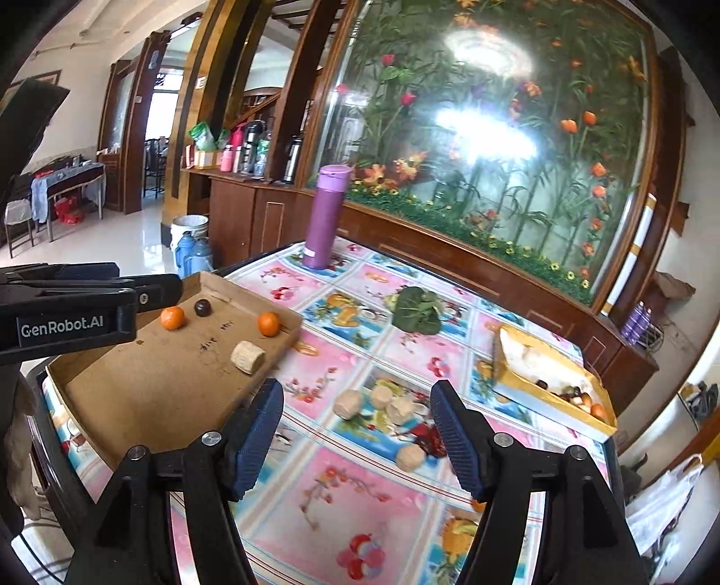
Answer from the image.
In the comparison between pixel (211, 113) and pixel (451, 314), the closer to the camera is pixel (451, 314).
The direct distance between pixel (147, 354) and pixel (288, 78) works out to 165.2 centimeters.
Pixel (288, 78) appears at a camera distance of 114.3 centimeters.
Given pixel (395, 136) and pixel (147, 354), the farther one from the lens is pixel (395, 136).
